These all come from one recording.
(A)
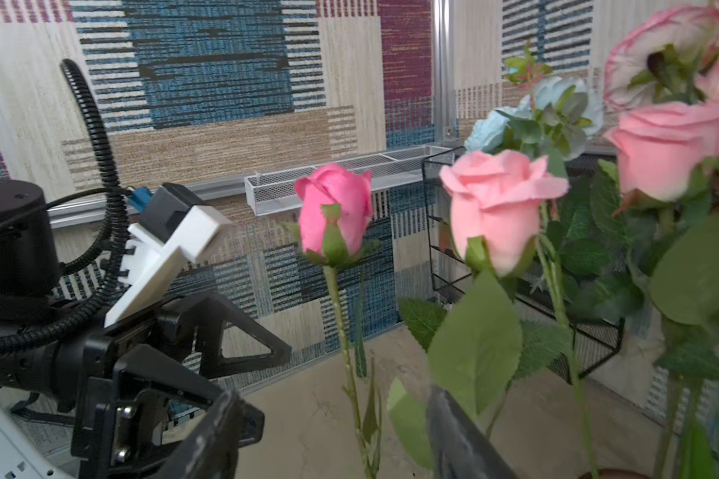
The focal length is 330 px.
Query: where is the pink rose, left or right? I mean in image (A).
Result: Right
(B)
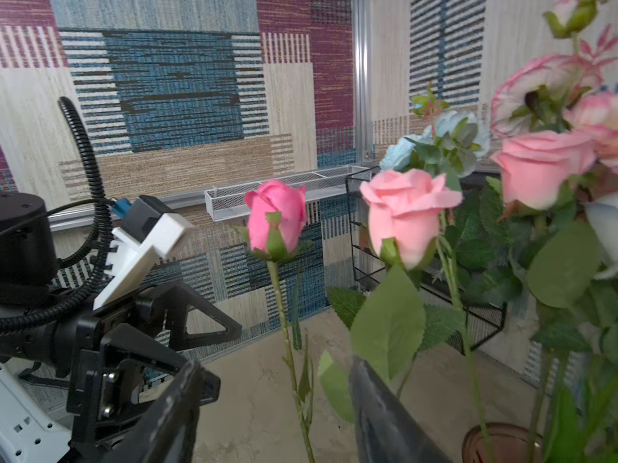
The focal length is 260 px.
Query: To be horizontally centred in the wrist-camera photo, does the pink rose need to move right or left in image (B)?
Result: Left
